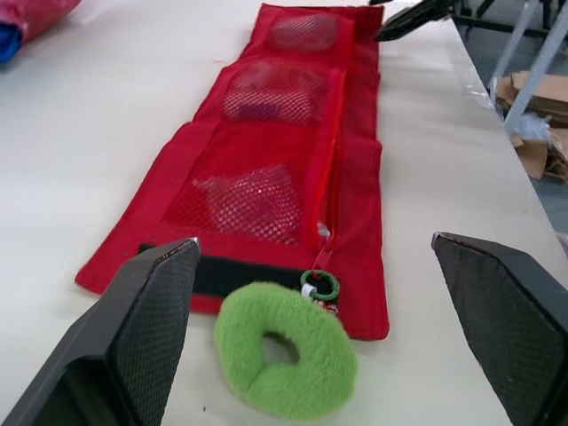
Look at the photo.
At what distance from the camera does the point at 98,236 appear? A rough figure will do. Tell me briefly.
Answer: The point at 98,236 is at a depth of 22 cm.
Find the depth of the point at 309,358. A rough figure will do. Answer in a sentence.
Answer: The camera sees the point at 309,358 at a depth of 16 cm.
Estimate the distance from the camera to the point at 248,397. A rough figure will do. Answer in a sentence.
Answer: The point at 248,397 lies at roughly 16 cm from the camera.
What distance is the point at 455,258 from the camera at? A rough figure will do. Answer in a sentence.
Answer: The camera is separated from the point at 455,258 by 9 cm.
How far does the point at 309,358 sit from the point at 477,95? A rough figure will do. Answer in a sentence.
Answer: From the point at 477,95 to the point at 309,358 it is 35 cm.
